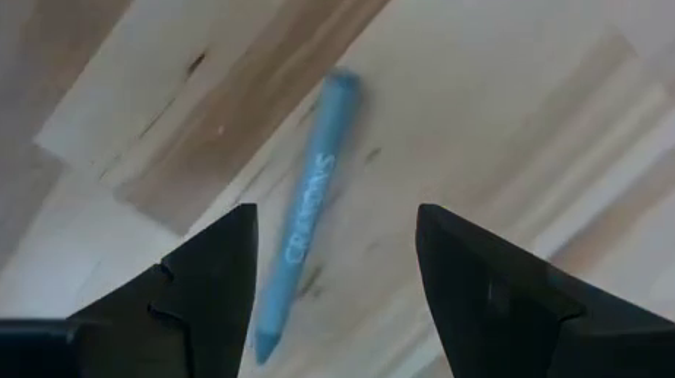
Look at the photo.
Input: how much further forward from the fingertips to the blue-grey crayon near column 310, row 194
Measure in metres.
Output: 0.013 m
